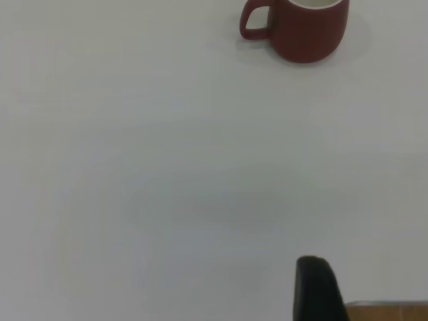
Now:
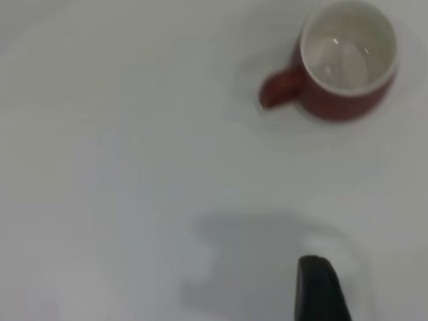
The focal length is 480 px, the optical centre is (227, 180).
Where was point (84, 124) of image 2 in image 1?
[99, 7]
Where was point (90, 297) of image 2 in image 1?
[57, 128]
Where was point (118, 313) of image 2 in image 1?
[77, 145]
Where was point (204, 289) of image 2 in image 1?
[158, 141]
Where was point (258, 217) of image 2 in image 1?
[220, 97]
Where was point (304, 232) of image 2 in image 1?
[255, 114]
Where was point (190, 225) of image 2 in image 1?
[162, 92]
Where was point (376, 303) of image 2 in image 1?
[302, 176]
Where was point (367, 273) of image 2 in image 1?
[299, 153]
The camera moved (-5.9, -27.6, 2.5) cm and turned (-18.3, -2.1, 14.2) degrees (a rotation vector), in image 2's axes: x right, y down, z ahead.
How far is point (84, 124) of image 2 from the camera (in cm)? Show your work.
Same point in image 1: (99, 7)
Lens distortion: small
With the camera's turn undone = (99, 7) rotated by (18.3, 2.1, -14.2) degrees = (31, -146)
Parallax in y = -146 − 124 = -270 px
Pixels from centre = -146 − 180 = -326 px
Depth = (focal length × move down − pixels from centre × move ahead) / parallax = (480 × (-27.6) − (-326) × 2.5) / (-270) = (-13248 − (-815)) / (-270) = -12433 / (-270) = 46.0 cm
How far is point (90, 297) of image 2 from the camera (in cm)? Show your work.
Same point in image 1: (57, 128)
Lens distortion: small
With the camera's turn undone = (57, 128) rotated by (18.3, 2.1, -14.2) degrees = (37, 11)
Parallax in y = 11 − 297 = -286 px
Pixels from centre = 11 − 180 = -169 px
Depth = (focal length × move down − pixels from centre × move ahead) / parallax = (480 × (-27.6) − (-169) × 2.5) / (-286) = (-13248 − (-422.5)) / (-286) = -12825.5 / (-286) = 44.8 cm
